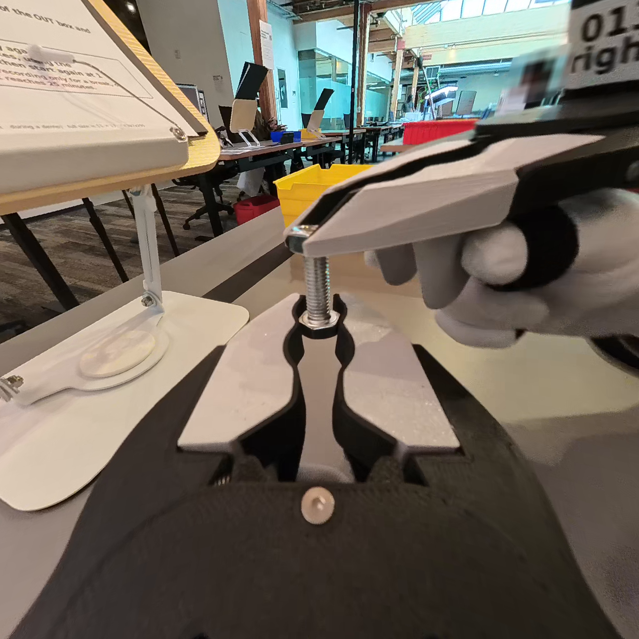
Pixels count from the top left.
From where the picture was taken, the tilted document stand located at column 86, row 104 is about 19 cm away.
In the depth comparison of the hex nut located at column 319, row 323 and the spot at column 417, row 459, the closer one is the spot at column 417, row 459.
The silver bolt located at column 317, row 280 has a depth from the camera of 10 cm.
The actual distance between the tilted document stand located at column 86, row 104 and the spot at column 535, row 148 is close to 27 cm.
